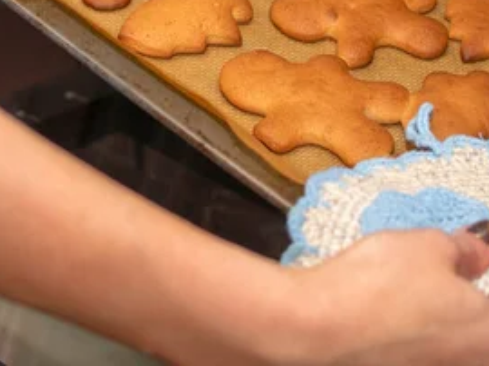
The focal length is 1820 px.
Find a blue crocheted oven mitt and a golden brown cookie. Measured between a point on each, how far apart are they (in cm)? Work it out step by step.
Blue crocheted oven mitt: at (468, 194), depth ≈ 78.6 cm
Golden brown cookie: at (314, 104), depth ≈ 93.6 cm
Offset across the image ≈ 6.9 cm
Depth offset = 93.6 - 78.6 = 15.0 cm
Total distance = √(offset across the image² + depth offset²) = √(6.9² + 15.0²) = 16.5 cm
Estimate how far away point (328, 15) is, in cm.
100.9
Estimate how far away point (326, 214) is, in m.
0.766
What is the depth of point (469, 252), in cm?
73.0
